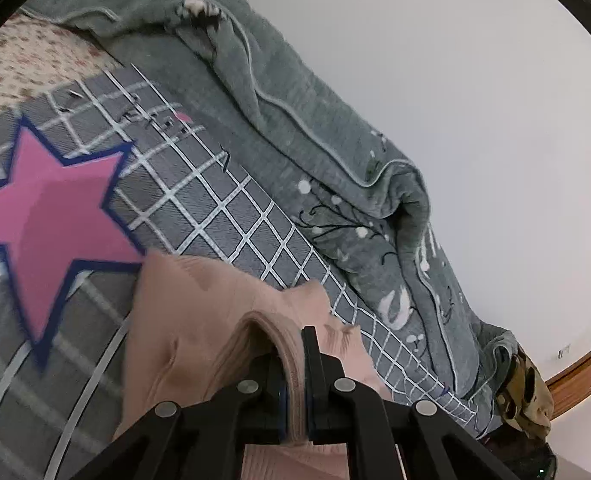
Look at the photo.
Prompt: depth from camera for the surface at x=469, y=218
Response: Depth: 71.6 centimeters.

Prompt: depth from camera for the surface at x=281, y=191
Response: Depth: 35.1 centimeters.

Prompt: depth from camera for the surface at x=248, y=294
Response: Depth: 22.9 centimeters.

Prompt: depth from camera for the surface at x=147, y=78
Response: Depth: 23.0 centimeters.

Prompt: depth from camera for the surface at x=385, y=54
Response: Depth: 58.7 centimeters.

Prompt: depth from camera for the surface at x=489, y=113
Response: Depth: 57.3 centimeters.

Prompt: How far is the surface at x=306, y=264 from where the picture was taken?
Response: Estimated at 34.3 centimeters.

